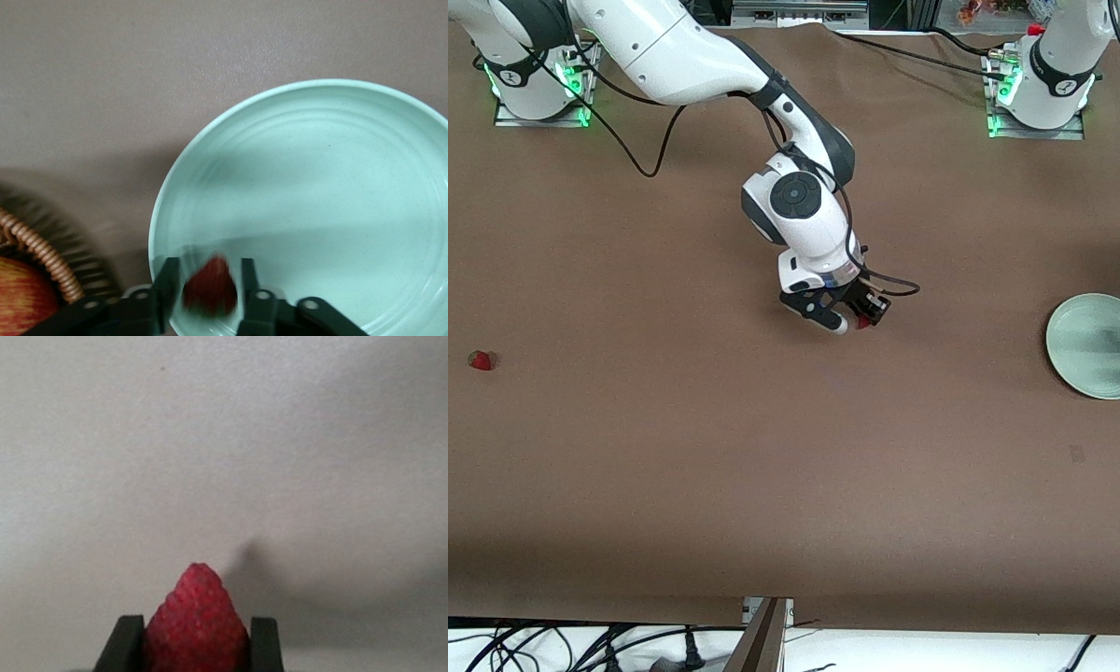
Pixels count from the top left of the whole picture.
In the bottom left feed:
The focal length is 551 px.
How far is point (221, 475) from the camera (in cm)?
17.7
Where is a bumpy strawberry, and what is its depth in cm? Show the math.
Location: (193, 644)
Endpoints: (144, 640), (249, 640)
Apparent span = 249 - 144 = 105 px
True span ~ 2.7 cm
Distance from the camera = focal length * true span / apparent span = 551 * 2.7 / 105 = 14.2 cm
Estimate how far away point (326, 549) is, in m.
0.17
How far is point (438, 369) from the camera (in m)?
0.14
